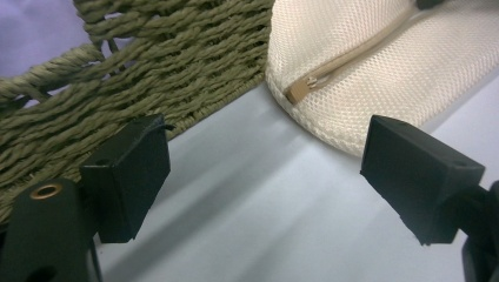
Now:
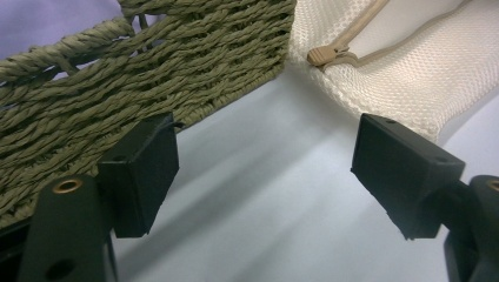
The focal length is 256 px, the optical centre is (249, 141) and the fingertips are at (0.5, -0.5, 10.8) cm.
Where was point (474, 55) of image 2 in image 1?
[453, 54]
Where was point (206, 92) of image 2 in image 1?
[186, 105]
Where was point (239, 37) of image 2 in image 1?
[215, 51]
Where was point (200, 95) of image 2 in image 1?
[180, 109]
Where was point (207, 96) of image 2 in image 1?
[188, 110]
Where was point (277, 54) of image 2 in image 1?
[256, 64]
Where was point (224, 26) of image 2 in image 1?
[198, 42]
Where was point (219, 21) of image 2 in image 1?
[192, 39]
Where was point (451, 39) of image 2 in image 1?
[431, 38]
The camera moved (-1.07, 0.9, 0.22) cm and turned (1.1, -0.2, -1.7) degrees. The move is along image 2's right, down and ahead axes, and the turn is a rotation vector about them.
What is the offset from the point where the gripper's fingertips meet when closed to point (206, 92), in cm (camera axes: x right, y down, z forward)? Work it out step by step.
Match in image 1: (186, 105)
Lens distortion: small
Corrected for the turn = (186, 105) rotated by (-1.1, 0.2, 1.7) degrees = (188, 108)
Parallax in x = 188 - 206 = -18 px
Pixels from centre = 188 - 249 = -61 px
Depth = (focal length * move right - pixels from centre * move ahead) / parallax = (256 * (-1.07) - (-61) * 0.22) / (-18) = (-273.92 - (-13.42)) / (-18) = -260.5 / (-18) = 14.5 cm
Right of the camera = (x - centre x) * depth / focal length = (206 - 249) * 14.5 / 256 = -2.4 cm
Down from the camera = (y - centre y) * depth / focal length = (92 - 141) * 14.5 / 256 = -2.8 cm
From the fingertips = (right, down, depth) - fingertips = (-2.4, -2.8, 14.5) - (0.5, -0.5, 10.8) = (-2.9, -2.3, 3.7) cm
Is that point where the fingertips would close? no
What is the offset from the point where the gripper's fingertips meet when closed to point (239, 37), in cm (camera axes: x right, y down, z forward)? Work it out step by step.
Match in image 1: (215, 51)
Lens distortion: small
Corrected for the turn = (215, 51) rotated by (-1.1, 0.2, 1.7) degrees = (219, 56)
Parallax in x = 219 - 239 = -20 px
Pixels from centre = 219 - 249 = -30 px
Depth = (focal length * move right - pixels from centre * move ahead) / parallax = (256 * (-1.07) - (-30) * 0.22) / (-20) = (-273.92 - (-6.6)) / (-20) = -267.32 / (-20) = 13.4 cm
Right of the camera = (x - centre x) * depth / focal length = (239 - 249) * 13.4 / 256 = -0.5 cm
Down from the camera = (y - centre y) * depth / focal length = (37 - 141) * 13.4 / 256 = -5.4 cm
From the fingertips = (right, down, depth) - fingertips = (-0.5, -5.4, 13.4) - (0.5, -0.5, 10.8) = (-1.0, -4.9, 2.6) cm
Is that point where the fingertips would close? no
